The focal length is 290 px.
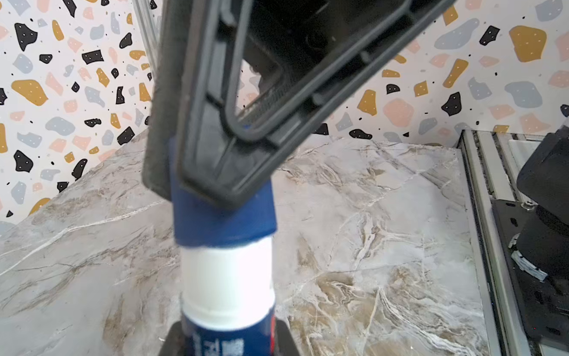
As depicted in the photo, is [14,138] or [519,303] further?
[14,138]

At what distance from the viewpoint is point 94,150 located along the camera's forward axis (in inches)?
24.35

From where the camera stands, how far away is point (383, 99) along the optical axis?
66.4 cm

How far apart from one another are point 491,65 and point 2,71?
86.4 cm

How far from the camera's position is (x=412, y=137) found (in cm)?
69.0

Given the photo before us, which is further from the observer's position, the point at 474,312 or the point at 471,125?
the point at 471,125

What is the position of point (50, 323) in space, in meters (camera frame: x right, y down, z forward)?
(-0.296, 0.173, 0.319)

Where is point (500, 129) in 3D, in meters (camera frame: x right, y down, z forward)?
(0.399, -0.088, 0.636)

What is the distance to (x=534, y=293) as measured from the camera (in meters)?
0.364

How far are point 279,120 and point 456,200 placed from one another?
497 mm

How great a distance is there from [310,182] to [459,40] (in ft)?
1.165

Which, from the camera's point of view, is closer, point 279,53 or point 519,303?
point 279,53

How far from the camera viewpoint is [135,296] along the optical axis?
35.1cm

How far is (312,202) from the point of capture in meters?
0.491

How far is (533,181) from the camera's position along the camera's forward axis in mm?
335

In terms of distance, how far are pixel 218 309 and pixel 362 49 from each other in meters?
0.065

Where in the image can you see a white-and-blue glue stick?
(228, 297)

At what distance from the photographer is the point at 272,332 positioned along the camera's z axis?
0.076m
